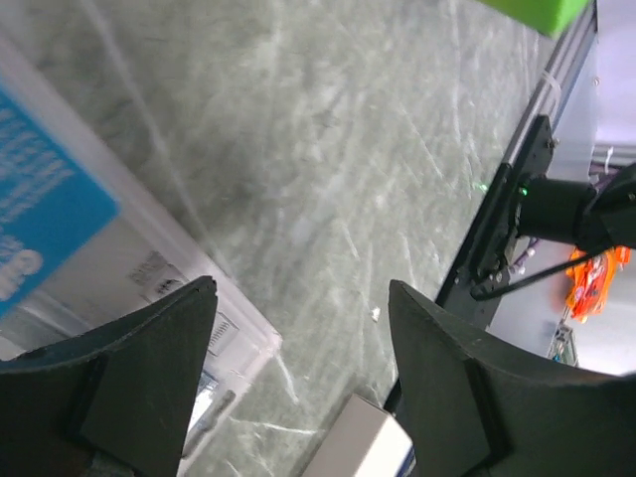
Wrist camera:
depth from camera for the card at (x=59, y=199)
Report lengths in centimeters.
10.6 cm

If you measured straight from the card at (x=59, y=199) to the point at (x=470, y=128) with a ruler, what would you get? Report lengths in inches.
11.8 in

